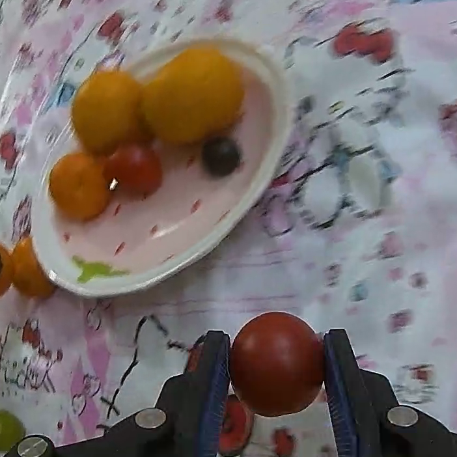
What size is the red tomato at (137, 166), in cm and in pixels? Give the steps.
Actual size ≈ 3.0 cm
Edges: (121, 186), (152, 148)
Size in pixels = √((152 − 121)² + (186 − 148)²) = 49 px
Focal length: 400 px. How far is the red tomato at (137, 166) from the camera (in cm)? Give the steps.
Distance from the camera = focal length × actual size / size in pixels = 400 × 3.0 / 49 = 24.5 cm
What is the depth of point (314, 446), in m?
0.15
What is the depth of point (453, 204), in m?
0.17
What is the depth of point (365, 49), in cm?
20.9
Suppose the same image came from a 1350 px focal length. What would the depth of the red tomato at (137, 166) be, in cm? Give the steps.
Distance from the camera = focal length × actual size / size in pixels = 1350 × 3.0 / 49 = 82.7 cm
